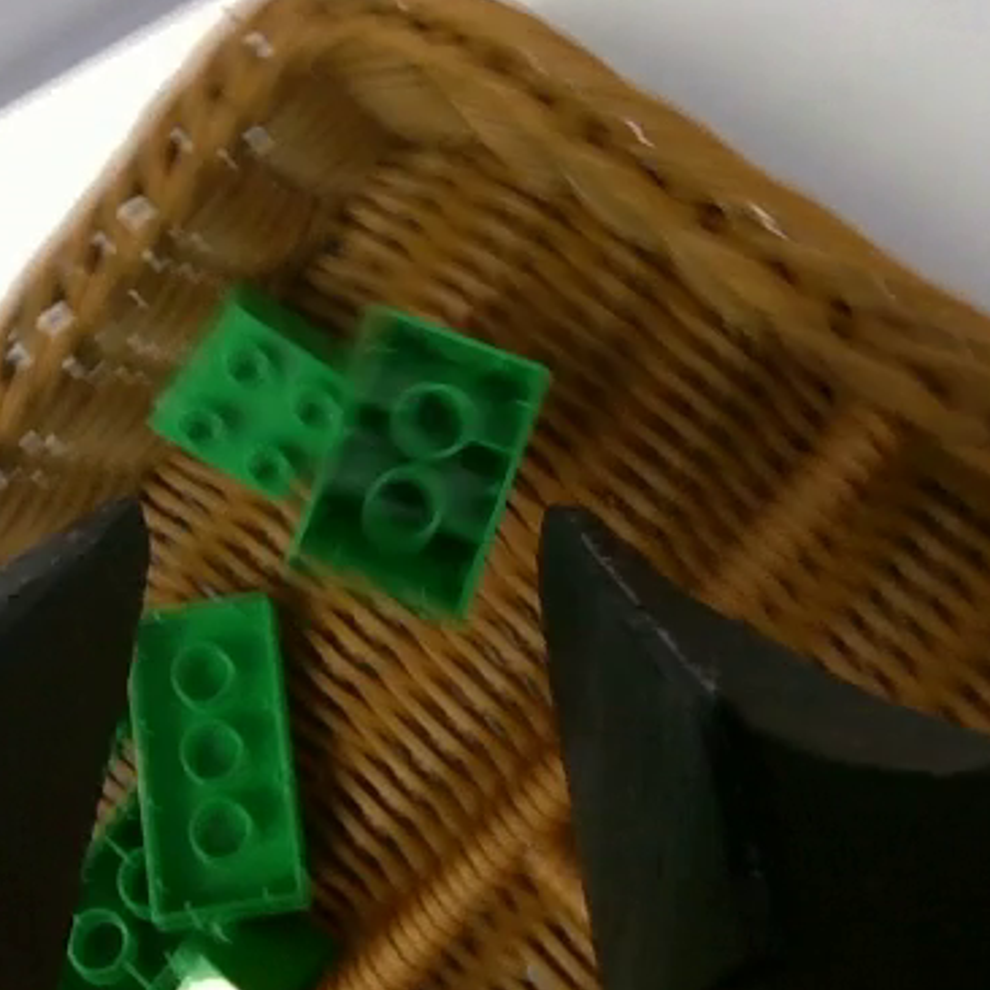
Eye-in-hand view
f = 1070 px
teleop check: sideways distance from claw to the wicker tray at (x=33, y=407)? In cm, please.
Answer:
Left 6.0 centimetres
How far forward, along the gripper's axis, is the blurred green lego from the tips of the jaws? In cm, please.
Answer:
Approximately 3.2 centimetres
